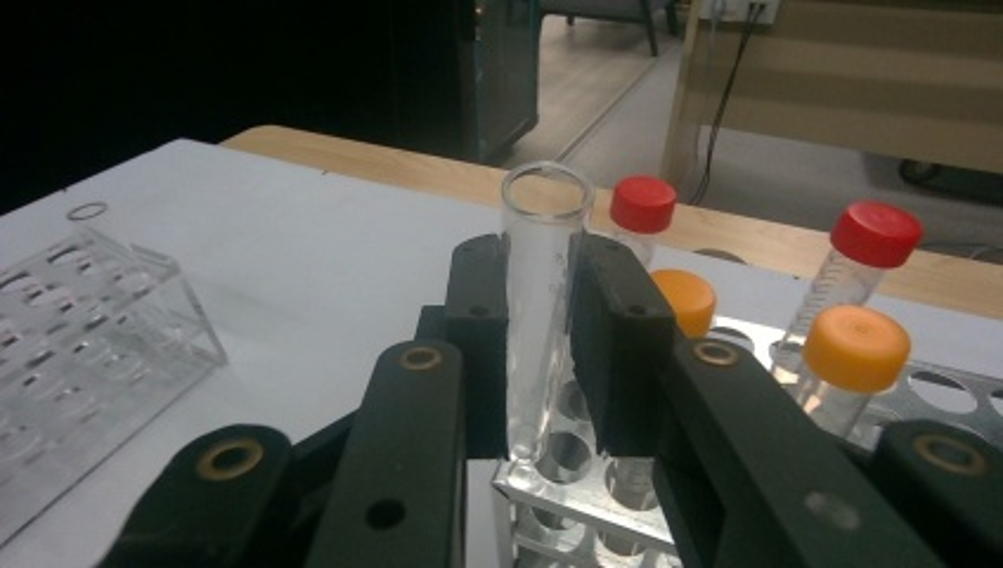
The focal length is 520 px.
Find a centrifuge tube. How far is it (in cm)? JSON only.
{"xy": [876, 235], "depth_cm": 14.7}
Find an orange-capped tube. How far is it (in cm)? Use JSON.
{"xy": [857, 344], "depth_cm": 12.0}
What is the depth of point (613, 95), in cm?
259.5
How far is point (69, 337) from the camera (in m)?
0.218
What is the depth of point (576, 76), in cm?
282.1
